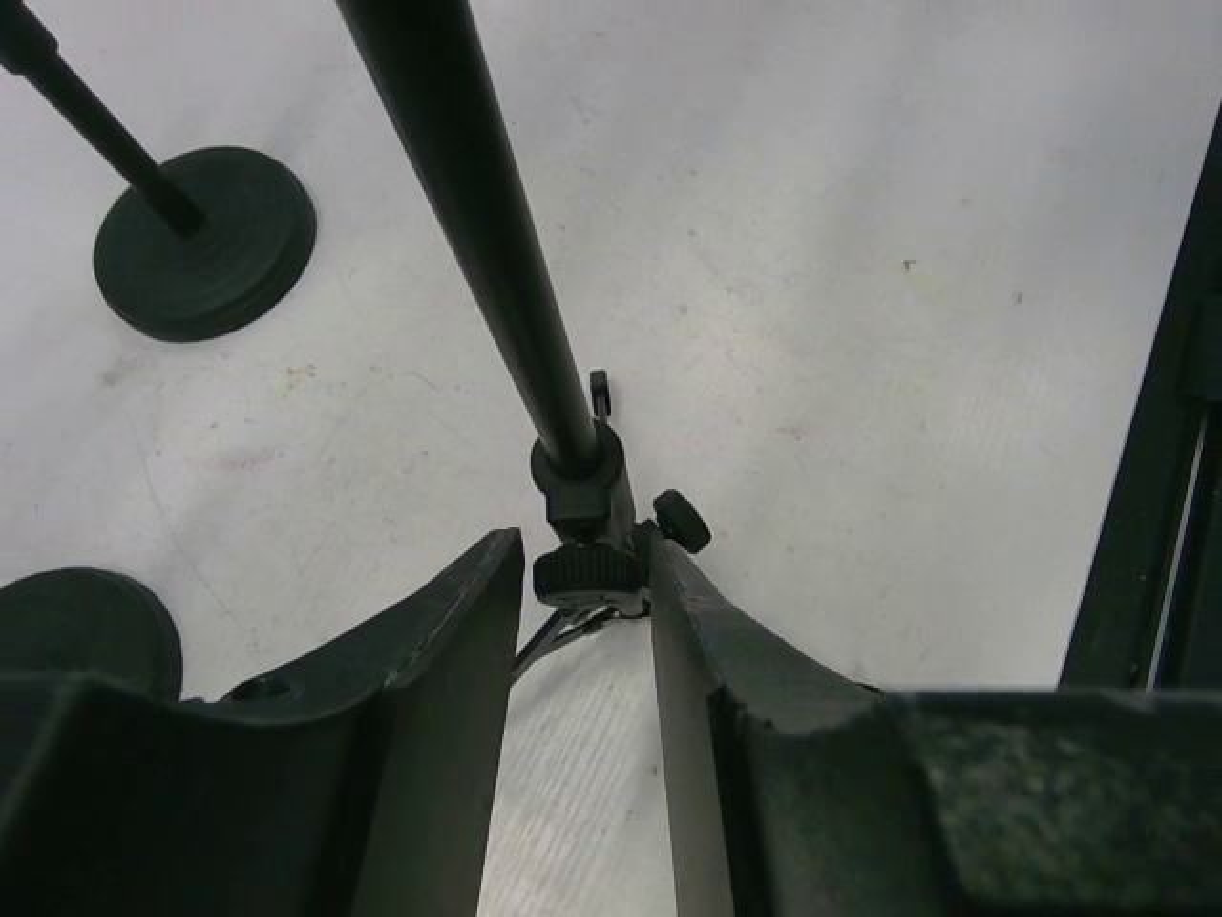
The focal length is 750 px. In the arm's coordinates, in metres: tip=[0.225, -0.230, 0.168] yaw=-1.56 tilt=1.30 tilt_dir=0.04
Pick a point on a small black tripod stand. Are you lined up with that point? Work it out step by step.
Small black tripod stand: pixel (422, 52)
Where the gripper would land if lowered straight down: (582, 555)
Error right in the picture ≈ 0.002 m
Error up in the picture ≈ 0.011 m
Picture right, in the arm's axes = (cos(yaw), sin(yaw)) = (cos(-1.56), sin(-1.56)) = (0.011, -1.000)
Picture up, in the arm's axes = (-sin(yaw), cos(yaw)) = (1.000, 0.011)
Move = error right × picture right + error up × picture up = 0.002 × (0.011, -1.000) + 0.011 × (1.000, 0.011) = (0.011, -0.002) m
New position = tip + move = (0.225, -0.230) + (0.011, -0.002) = (0.236, -0.232) m
Distance to move = √(0.011² + (-0.002)²) = 0.011 m
Lined up (within 0.02 m)? 0.011 < 0.02, so yes
